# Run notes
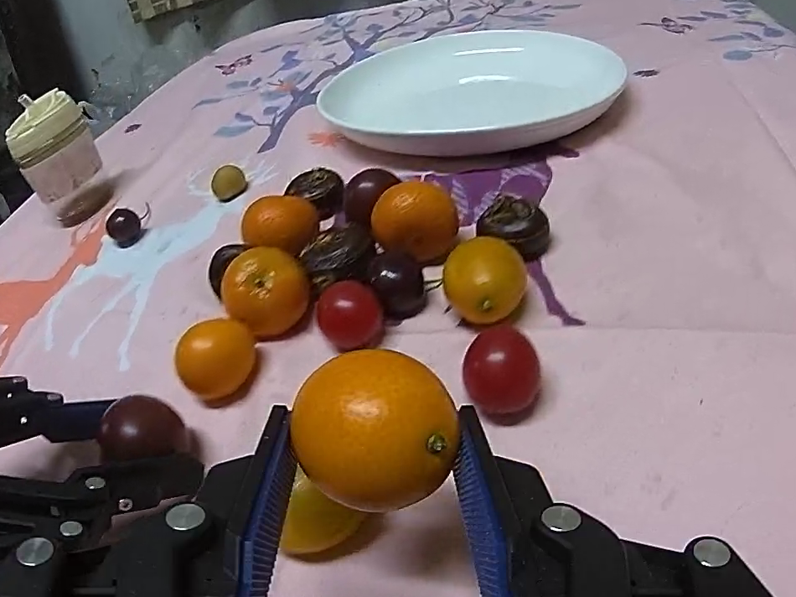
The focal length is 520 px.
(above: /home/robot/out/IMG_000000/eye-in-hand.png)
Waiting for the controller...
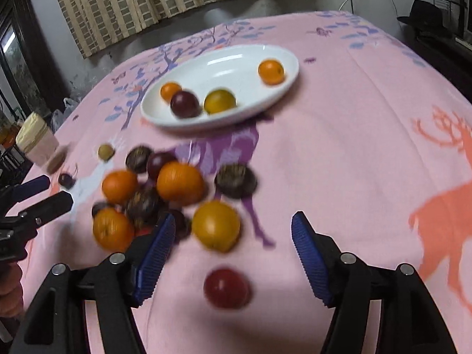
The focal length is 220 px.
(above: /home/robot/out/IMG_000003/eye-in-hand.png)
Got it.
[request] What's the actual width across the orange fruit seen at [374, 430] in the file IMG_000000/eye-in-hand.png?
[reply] 3.6 centimetres.
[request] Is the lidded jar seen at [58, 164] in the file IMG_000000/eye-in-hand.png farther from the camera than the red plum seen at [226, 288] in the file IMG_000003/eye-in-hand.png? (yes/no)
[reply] Yes.
